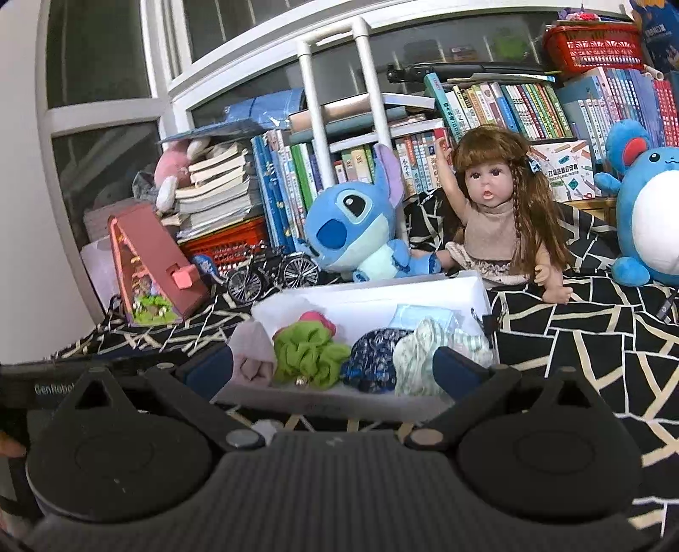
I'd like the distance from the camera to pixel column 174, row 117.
That's 0.816 m.
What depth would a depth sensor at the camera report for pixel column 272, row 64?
The camera is 0.665 m from pixel column 272, row 64.
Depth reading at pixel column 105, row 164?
0.636 m or so.
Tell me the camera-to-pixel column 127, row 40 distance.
I'd estimate 0.627 m.
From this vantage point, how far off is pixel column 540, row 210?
Close to 0.331 m.
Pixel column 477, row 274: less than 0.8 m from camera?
Yes
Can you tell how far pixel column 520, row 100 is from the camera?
About 0.427 m.
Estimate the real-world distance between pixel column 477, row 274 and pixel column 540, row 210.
It's about 0.120 m.
